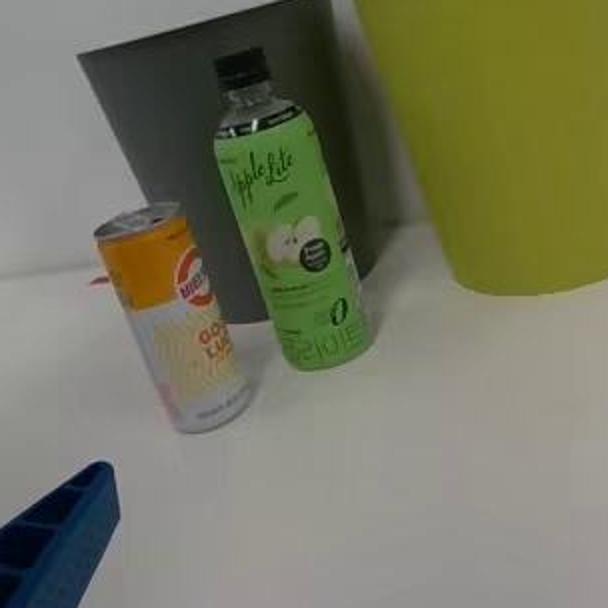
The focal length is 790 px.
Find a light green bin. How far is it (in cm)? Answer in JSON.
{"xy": [519, 105], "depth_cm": 47.9}
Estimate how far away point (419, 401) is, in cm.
45.1
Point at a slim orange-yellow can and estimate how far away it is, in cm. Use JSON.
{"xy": [175, 313], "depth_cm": 44.8}
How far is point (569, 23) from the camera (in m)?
0.461
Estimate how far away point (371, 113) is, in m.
0.694
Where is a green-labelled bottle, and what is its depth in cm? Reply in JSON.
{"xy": [291, 213], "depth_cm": 47.4}
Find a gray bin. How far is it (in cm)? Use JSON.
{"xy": [159, 105], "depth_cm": 52.8}
